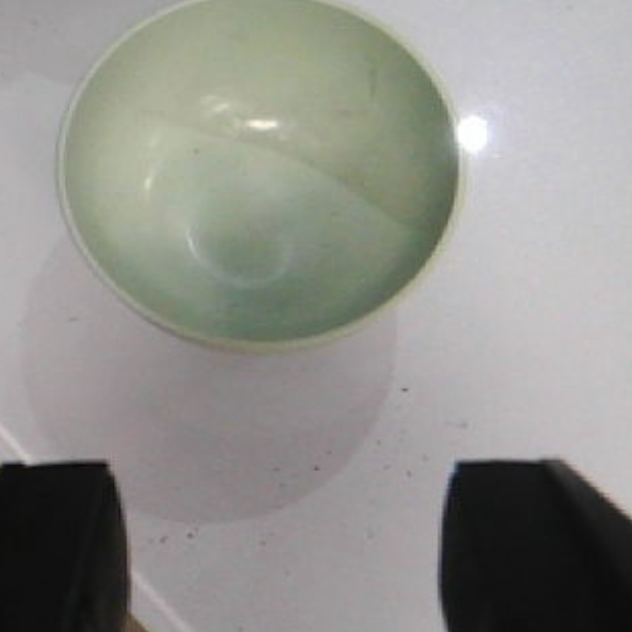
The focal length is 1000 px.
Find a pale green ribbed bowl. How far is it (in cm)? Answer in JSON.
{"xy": [258, 166], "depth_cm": 37.6}
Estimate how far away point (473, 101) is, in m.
0.411
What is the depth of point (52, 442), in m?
0.354
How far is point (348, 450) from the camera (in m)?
0.355
